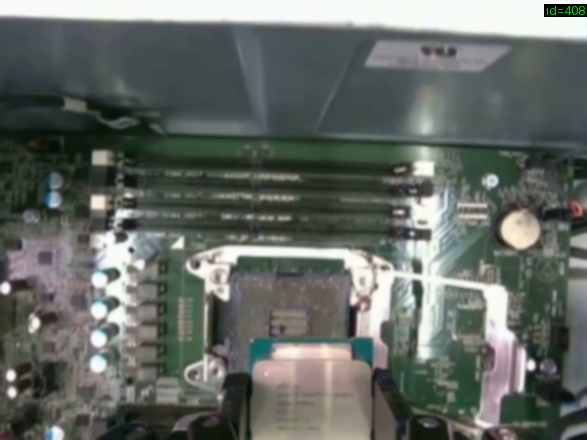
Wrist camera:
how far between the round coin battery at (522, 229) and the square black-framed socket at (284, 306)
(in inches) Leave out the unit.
4.9

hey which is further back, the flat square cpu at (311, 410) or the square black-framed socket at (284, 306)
square black-framed socket

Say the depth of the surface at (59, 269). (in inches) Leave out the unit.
8.0

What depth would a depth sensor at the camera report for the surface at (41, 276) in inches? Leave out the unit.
8.0

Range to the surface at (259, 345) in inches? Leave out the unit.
5.9

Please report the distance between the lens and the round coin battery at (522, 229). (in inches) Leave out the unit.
8.2

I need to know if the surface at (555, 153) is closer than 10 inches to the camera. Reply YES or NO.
YES.

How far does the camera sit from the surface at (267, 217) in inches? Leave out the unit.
8.1

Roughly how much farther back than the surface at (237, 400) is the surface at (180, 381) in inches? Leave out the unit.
3.0

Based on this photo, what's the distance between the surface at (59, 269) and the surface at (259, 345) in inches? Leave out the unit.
4.7

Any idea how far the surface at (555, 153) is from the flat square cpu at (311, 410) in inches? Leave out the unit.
6.7

